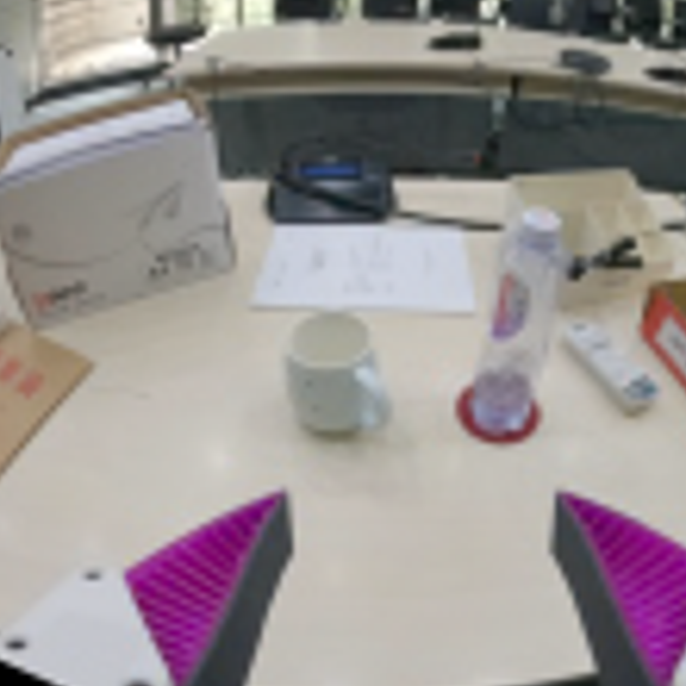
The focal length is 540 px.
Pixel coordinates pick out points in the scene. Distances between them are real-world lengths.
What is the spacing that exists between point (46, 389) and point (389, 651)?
486mm

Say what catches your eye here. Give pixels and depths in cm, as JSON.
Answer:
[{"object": "tall bottle", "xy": [514, 327], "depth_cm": 44.9}, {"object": "small can", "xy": [614, 377], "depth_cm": 56.3}, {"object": "white box", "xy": [115, 215], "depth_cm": 63.6}, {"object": "white mug", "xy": [333, 377], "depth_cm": 49.0}, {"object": "table", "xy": [352, 526], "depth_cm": 47.6}]

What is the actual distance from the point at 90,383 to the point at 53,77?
5.401m

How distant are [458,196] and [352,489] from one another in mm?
612

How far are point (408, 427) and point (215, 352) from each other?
25.2cm

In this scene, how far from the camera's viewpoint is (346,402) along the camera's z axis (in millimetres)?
510

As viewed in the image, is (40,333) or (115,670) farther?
(40,333)

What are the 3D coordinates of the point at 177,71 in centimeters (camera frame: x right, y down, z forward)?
(-64.8, -97.5, 177.5)

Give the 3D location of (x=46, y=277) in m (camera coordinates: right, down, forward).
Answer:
(-0.397, -0.076, 0.641)

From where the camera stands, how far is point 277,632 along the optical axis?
0.400 m

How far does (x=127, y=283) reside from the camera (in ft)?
2.311

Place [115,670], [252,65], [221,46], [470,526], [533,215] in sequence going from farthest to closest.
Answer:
[221,46] > [252,65] > [470,526] > [533,215] > [115,670]

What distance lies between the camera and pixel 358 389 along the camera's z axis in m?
0.501

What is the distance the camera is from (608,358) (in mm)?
585

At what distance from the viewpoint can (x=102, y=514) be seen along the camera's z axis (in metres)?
0.482

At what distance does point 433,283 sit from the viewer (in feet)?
2.417

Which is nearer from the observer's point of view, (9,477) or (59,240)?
(9,477)

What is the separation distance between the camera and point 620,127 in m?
2.086
